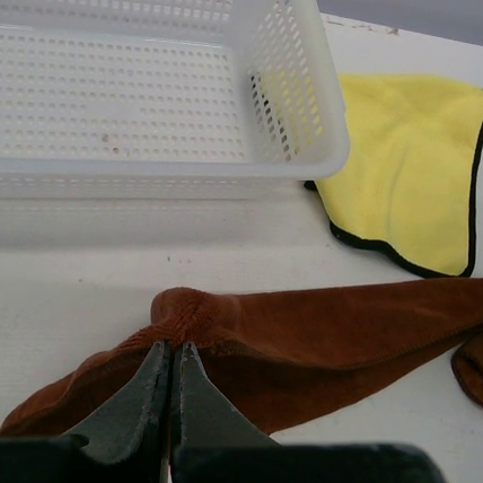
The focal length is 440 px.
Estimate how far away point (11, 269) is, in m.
0.356
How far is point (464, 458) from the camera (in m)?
0.387
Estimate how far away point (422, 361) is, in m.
0.402
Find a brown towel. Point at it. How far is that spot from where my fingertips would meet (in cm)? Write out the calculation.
Where the fingertips would meet: at (177, 347), depth: about 14.8 cm
Brown towel: at (292, 356), depth: about 34.5 cm
Forward = object depth - fingertip depth = 34.5 - 14.8 = 19.7 cm
Right of the fingertips: about 8.0 cm
Down from the fingertips: about 4.0 cm
Total distance = sqrt(forward^2 + right^2 + down^2) = sqrt(19.7^2 + 8.0^2 + 4.0^2) = 21.6 cm
